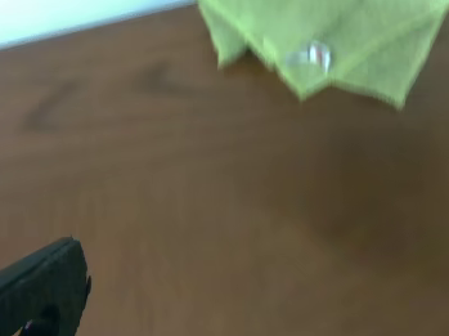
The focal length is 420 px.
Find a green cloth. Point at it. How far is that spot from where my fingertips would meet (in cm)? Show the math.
Where the fingertips would meet: at (280, 269), depth ≈ 9.5 cm
Green cloth: at (323, 16), depth ≈ 30.2 cm
Ahead = object depth - fingertip depth = 30.2 - 9.5 = 20.7 cm
Right of the fingertips ≈ 3.0 cm
Down from the fingertips ≈ -10.7 cm
Straight-line distance = sqrt(ahead^2 + right^2 + down^2) = sqrt(20.7^2 + 3.0^2 + (-10.7)^2) = 23.5 cm
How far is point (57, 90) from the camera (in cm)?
33.3
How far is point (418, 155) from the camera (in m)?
0.281
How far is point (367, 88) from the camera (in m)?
0.309
